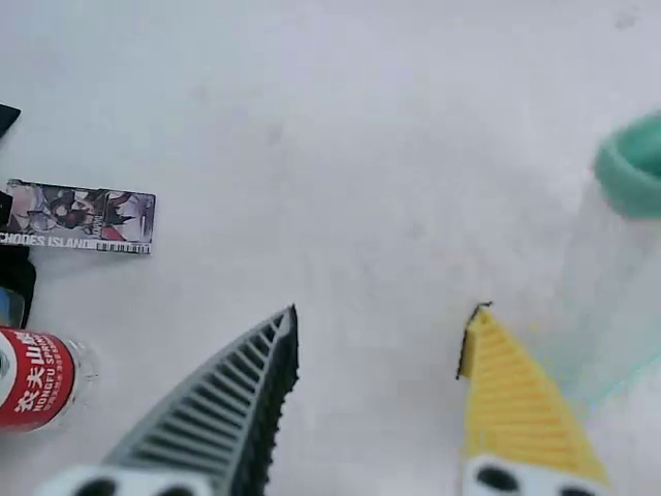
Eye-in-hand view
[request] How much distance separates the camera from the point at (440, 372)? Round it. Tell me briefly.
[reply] 30 cm.
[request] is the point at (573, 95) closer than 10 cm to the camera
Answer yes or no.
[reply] No
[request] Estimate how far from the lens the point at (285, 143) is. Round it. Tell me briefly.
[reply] I'd say 37 cm.
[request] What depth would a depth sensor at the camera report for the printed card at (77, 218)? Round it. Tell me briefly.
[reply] Somewhere near 36 cm.
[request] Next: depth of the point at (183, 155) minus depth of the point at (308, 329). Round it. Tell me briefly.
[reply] About 7 cm.
